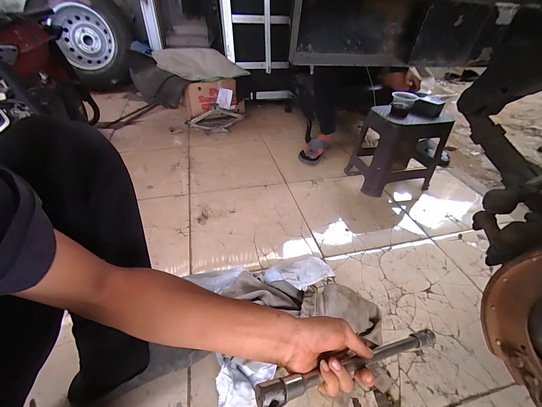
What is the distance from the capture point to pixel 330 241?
2.708ft

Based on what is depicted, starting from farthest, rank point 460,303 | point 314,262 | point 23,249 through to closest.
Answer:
point 460,303
point 314,262
point 23,249

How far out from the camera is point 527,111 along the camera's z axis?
1.529m

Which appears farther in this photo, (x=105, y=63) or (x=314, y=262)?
(x=105, y=63)

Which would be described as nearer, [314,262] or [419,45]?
[419,45]

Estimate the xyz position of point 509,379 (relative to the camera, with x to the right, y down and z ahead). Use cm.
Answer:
(51.2, 37.7, 52.5)

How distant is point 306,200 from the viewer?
0.971 metres

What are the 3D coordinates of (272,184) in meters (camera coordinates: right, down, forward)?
(0.007, -0.083, 1.057)

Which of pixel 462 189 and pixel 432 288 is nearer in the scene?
pixel 432 288

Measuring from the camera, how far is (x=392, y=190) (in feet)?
3.431

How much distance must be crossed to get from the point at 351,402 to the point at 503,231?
427mm

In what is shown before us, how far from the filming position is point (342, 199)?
3.221 ft

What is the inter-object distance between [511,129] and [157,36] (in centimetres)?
219.1

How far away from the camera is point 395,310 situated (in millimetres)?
649

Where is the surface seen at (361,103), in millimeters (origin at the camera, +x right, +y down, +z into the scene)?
(474, -525, 1284)

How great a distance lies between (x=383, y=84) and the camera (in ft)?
3.672

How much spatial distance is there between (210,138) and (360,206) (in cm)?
87.2

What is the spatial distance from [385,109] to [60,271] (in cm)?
99.3

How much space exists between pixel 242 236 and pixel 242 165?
0.497 meters

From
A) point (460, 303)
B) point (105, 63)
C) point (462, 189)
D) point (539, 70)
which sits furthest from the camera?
point (105, 63)

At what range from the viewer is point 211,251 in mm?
775

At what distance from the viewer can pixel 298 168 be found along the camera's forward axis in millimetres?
1139

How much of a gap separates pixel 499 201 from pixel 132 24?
6.488 feet
